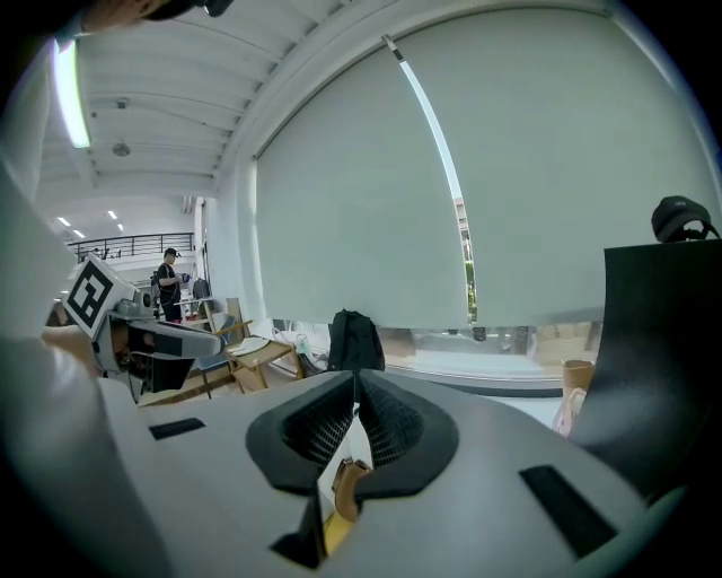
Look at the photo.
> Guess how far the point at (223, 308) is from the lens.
87.1 inches
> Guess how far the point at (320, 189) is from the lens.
40.5 inches
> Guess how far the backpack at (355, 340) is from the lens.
35.7 inches
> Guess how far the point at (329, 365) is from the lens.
36.2 inches
